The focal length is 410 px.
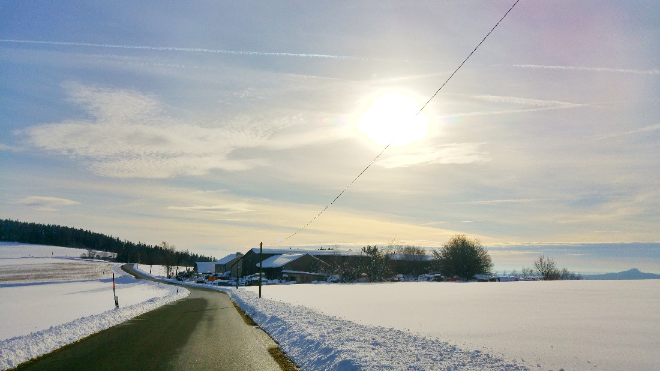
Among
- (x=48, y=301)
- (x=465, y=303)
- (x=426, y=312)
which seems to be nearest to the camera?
(x=426, y=312)

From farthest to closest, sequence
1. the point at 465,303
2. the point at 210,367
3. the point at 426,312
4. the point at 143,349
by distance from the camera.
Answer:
the point at 465,303 > the point at 426,312 > the point at 143,349 > the point at 210,367

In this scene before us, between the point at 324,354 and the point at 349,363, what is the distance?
165cm

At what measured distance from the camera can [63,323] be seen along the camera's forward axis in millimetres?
19797

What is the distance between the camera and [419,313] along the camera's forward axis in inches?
973

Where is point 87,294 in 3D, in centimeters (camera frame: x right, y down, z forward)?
(-3087, 1389, 5153)

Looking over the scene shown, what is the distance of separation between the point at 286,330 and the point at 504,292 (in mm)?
35927

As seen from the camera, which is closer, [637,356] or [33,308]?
[637,356]

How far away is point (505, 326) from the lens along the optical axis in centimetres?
1802

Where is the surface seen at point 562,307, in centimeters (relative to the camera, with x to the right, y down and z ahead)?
(1518, 799, 2645)

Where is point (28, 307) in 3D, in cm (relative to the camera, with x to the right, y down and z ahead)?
(-2444, 992, 3284)

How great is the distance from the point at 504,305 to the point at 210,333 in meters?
21.1

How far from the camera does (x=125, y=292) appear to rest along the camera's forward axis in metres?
58.7

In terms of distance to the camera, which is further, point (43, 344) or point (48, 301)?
point (48, 301)

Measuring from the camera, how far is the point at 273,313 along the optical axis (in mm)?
23453

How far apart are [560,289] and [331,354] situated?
50.0 metres

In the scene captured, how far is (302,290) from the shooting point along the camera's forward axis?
57375 millimetres

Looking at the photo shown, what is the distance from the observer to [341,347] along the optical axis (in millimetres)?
12156

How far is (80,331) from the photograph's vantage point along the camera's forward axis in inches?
646

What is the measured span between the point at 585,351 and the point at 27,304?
142 ft

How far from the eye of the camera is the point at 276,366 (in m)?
10.7

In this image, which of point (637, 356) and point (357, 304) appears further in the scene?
point (357, 304)

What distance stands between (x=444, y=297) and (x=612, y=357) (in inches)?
1095
